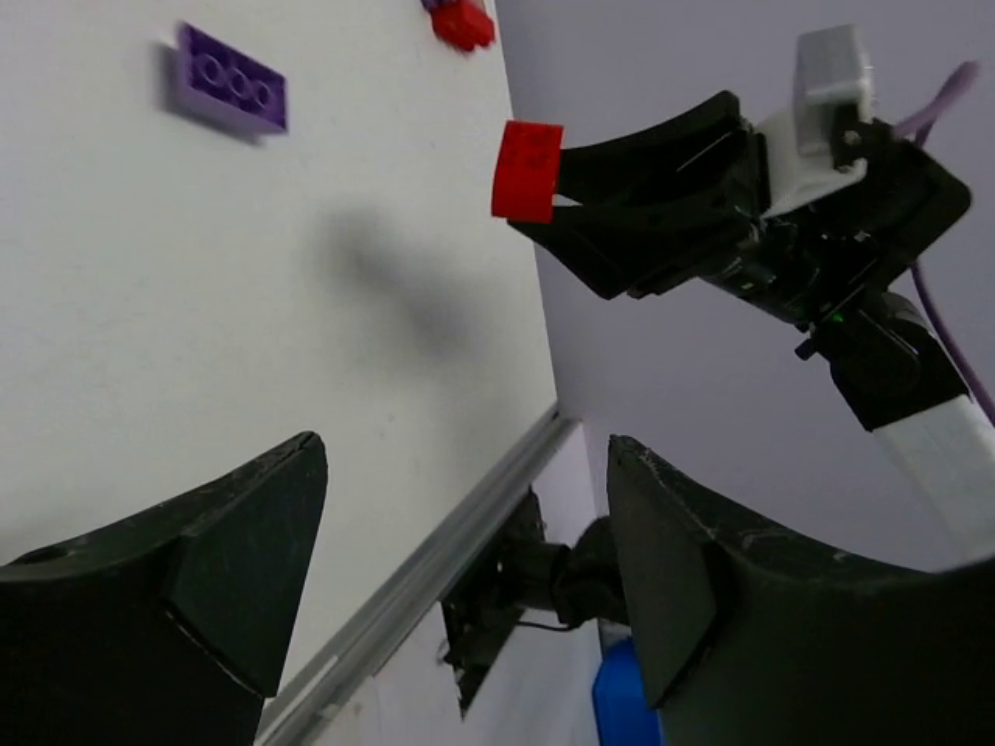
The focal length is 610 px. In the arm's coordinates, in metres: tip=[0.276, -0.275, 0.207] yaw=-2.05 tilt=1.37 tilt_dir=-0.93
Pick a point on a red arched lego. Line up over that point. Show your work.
Red arched lego: at (526, 171)
Spot straight below the gripper: (21, 461)
Error right in the picture ≈ 0.138 m
Error up in the picture ≈ 0.154 m
Picture right, in the arm's axes = (cos(yaw), sin(yaw)) = (cos(-2.05), sin(-2.05)) = (-0.461, -0.887)
Picture up, in the arm's axes = (-sin(yaw), cos(yaw)) = (0.887, -0.461)
Move = error right × picture right + error up × picture up = 0.138 × (-0.461, -0.887) + 0.154 × (0.887, -0.461) = (0.073, -0.193) m
Goal = tip + move = (0.276, -0.275) + (0.073, -0.193) = (0.349, -0.468) m
Distance to move = √(0.073² + (-0.193)²) = 0.206 m
Lined up before moving (within 0.02 m)? 0.206 ≥ 0.02, so no
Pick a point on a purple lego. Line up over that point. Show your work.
Purple lego: at (223, 86)
Spot straight below the gripper: (21, 461)
Error right in the picture ≈ 0.050 m
Error up in the picture ≈ 0.187 m
Picture right, in the arm's axes = (cos(yaw), sin(yaw)) = (cos(-2.05), sin(-2.05)) = (-0.461, -0.887)
Picture up, in the arm's axes = (-sin(yaw), cos(yaw)) = (0.887, -0.461)
Move = error right × picture right + error up × picture up = 0.050 × (-0.461, -0.887) + 0.187 × (0.887, -0.461) = (0.143, -0.131) m
Goal = tip + move = (0.276, -0.275) + (0.143, -0.131) = (0.419, -0.406) m
Distance to move = √(0.143² + (-0.131)²) = 0.194 m
Lined up before moving (within 0.02 m)? 0.194 ≥ 0.02, so no
